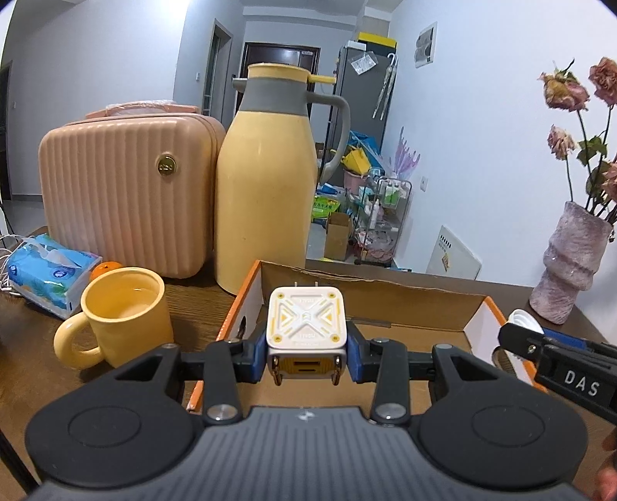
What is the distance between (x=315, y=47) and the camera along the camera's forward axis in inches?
143.16

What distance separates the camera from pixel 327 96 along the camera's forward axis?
13.20 inches

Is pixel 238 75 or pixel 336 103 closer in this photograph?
pixel 336 103

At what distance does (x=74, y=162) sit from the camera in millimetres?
295

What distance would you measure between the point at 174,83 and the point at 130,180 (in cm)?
240.9

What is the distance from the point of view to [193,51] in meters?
2.17

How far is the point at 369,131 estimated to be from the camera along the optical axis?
2.69 meters

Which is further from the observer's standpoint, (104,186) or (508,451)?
(104,186)

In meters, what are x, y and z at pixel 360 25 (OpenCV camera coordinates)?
(0.651, -2.807, 2.738)

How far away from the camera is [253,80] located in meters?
0.31

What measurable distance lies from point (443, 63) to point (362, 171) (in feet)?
3.87

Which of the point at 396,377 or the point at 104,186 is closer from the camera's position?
the point at 396,377

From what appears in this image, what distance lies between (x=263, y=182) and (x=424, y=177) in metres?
1.63

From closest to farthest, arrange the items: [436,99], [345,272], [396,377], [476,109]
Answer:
[396,377], [345,272], [476,109], [436,99]

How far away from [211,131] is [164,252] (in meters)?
0.18

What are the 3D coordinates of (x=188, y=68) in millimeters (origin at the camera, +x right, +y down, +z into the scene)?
(-1156, -1766, 2206)

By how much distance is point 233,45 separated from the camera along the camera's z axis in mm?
3267

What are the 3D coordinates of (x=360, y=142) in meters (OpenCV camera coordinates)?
(0.455, -0.950, 2.379)

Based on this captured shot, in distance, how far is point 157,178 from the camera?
32.1 cm

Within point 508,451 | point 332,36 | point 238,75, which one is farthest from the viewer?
point 238,75

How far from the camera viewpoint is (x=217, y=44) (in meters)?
2.98

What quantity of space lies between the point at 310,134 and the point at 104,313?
0.34 meters

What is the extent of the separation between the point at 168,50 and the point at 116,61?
0.59 meters
